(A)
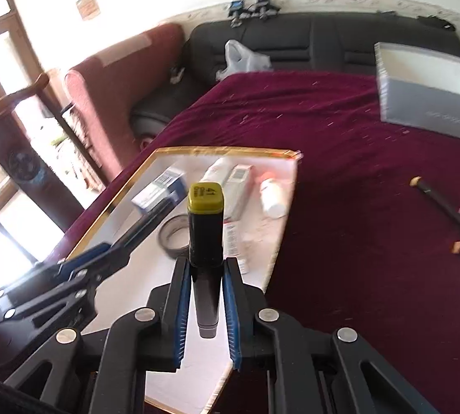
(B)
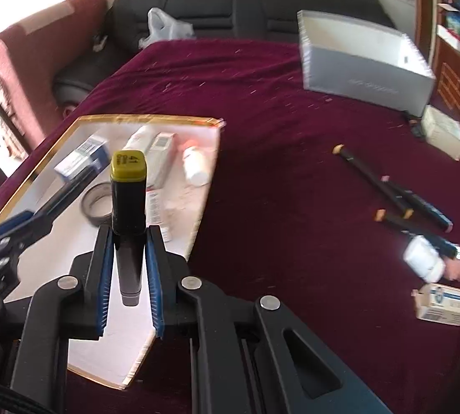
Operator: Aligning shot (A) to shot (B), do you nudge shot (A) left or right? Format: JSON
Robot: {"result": "left"}
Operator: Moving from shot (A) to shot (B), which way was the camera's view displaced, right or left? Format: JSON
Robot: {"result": "right"}
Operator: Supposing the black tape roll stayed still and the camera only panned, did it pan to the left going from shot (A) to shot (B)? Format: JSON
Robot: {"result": "no"}
